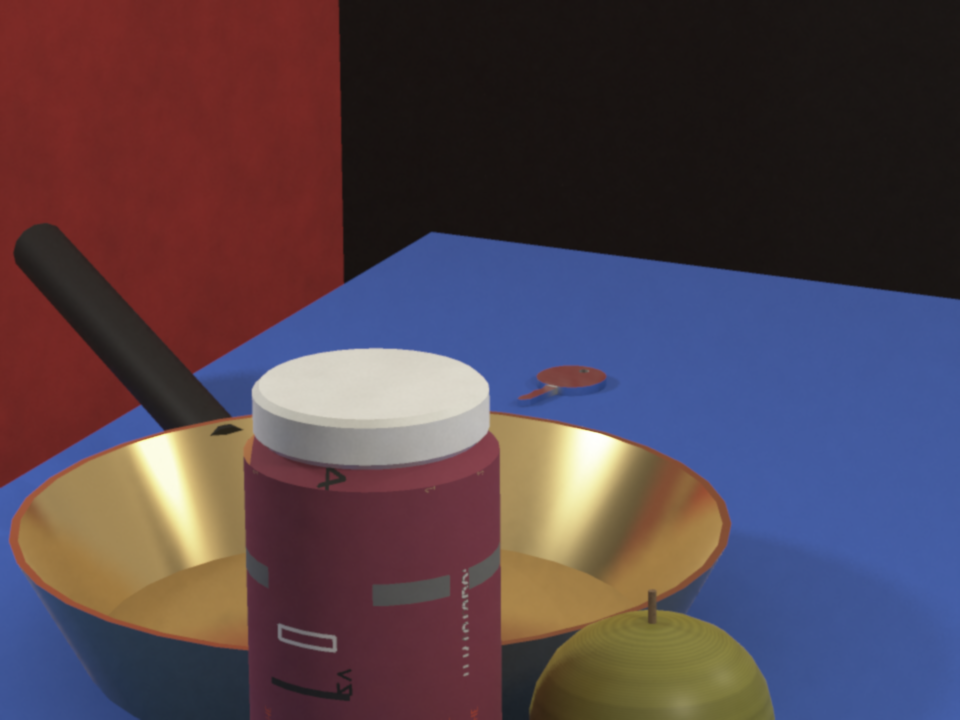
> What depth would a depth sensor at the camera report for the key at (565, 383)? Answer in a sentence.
Seen from the camera, the key at (565, 383) lies at a depth of 1.75 m.
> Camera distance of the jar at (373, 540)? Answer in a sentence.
As far as I can tell, the jar at (373, 540) is 1.26 m from the camera.
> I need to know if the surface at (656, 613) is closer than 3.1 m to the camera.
yes
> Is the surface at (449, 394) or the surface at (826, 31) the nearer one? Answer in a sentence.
Of the surface at (449, 394) and the surface at (826, 31), the camera is closer to the surface at (449, 394).
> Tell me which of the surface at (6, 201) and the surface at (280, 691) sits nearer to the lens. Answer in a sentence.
Of the surface at (6, 201) and the surface at (280, 691), nearest the camera position is the surface at (280, 691).
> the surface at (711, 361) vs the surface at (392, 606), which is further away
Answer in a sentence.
Comparing how far the surface at (711, 361) and the surface at (392, 606) are from the camera, the farther is the surface at (711, 361).
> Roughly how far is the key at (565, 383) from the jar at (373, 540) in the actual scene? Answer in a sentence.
The key at (565, 383) and the jar at (373, 540) are 0.50 m apart.
